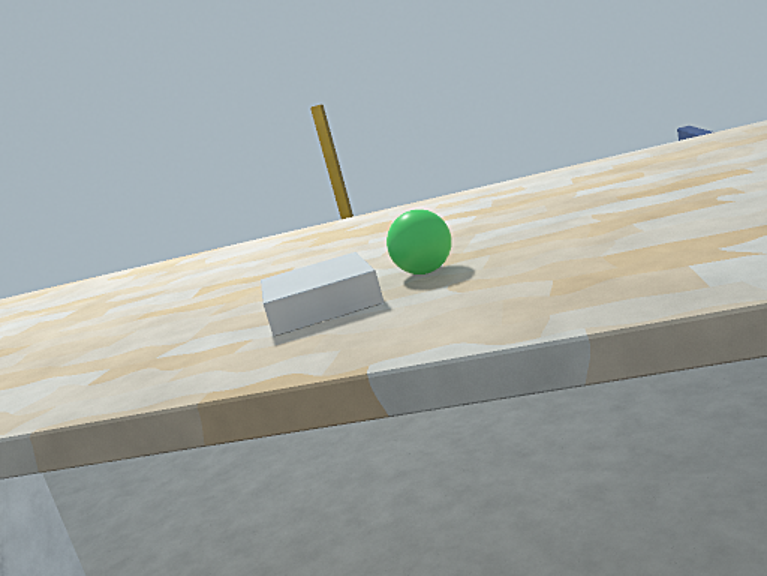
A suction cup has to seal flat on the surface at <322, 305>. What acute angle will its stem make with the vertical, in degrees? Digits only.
90
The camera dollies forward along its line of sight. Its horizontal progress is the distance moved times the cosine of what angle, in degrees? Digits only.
14
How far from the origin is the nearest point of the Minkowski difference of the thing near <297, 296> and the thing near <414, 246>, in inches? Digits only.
0.9
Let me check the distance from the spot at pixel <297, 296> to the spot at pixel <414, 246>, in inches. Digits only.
4.3
